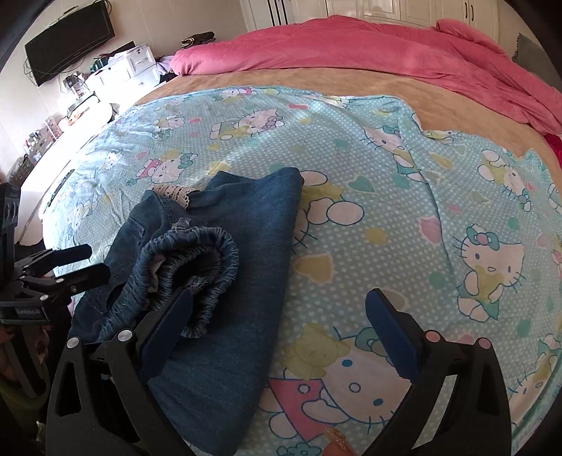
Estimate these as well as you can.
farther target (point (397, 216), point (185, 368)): point (397, 216)
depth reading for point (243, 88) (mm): 428
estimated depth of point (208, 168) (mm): 268
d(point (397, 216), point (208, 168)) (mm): 233
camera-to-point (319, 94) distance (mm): 335
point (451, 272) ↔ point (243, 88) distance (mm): 528
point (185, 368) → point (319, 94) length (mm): 433
